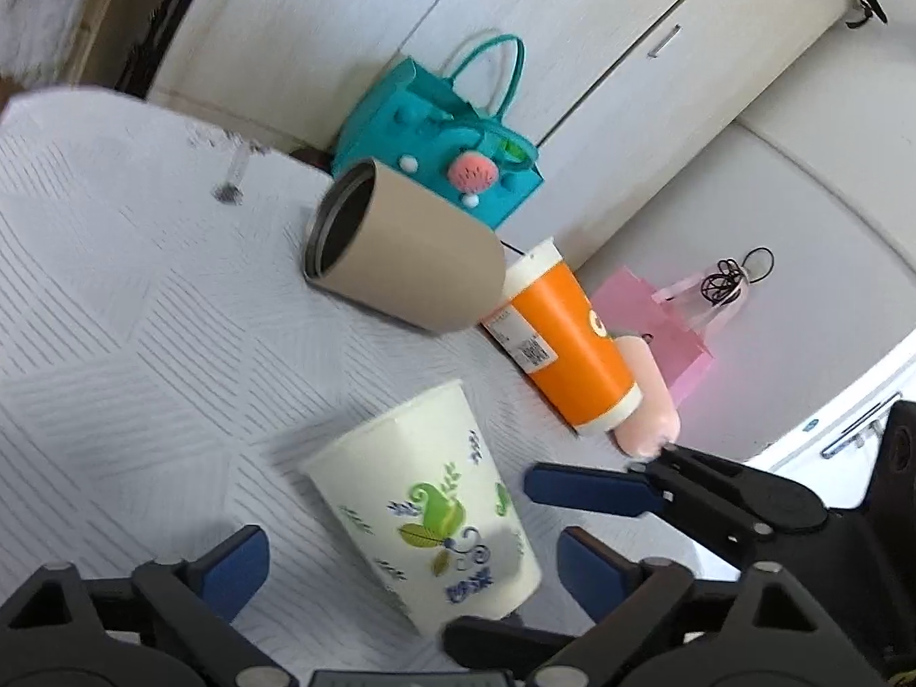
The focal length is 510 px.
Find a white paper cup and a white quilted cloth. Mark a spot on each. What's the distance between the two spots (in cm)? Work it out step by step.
White paper cup: pixel (415, 486), depth ~ 15.6 cm
White quilted cloth: pixel (101, 363), depth ~ 16.9 cm
Difference across the image ~ 12.7 cm
Depth difference = 16.9 - 15.6 = 1.3 cm
Distance = sqrt(difference across the image**2 + depth difference**2) = sqrt(12.7**2 + 1.3**2) = 12.8 cm
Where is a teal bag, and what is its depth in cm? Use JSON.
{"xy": [411, 120], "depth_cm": 63.7}
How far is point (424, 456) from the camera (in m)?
0.156
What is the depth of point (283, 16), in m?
0.607
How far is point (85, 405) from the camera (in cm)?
15.6
